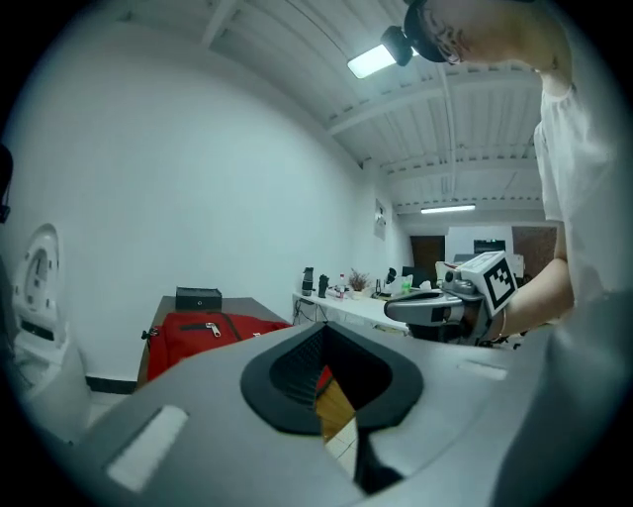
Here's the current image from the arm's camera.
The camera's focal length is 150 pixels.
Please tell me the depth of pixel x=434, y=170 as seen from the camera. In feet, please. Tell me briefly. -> From the lens, pixel x=434, y=170 is about 6.4 feet away.
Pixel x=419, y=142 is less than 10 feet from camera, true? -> yes
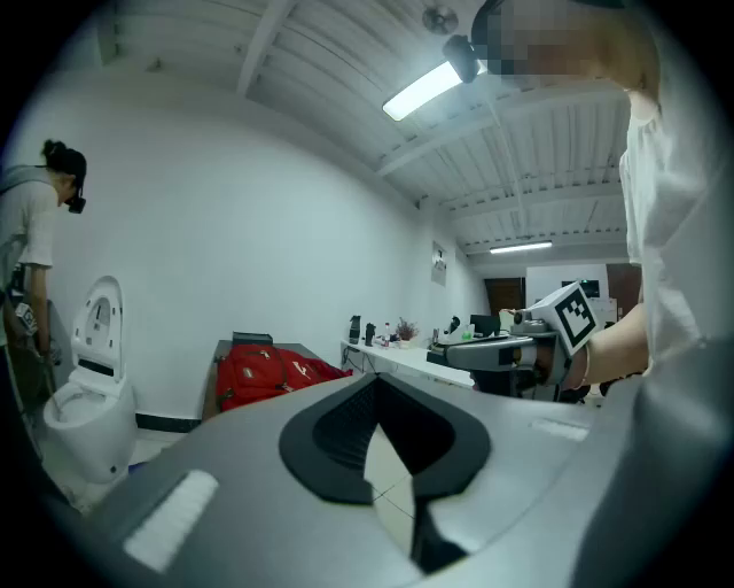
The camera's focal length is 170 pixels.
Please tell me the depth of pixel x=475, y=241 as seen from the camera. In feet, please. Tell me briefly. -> From the lens, pixel x=475, y=241 is about 11.7 feet away.
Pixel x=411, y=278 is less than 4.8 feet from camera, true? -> no
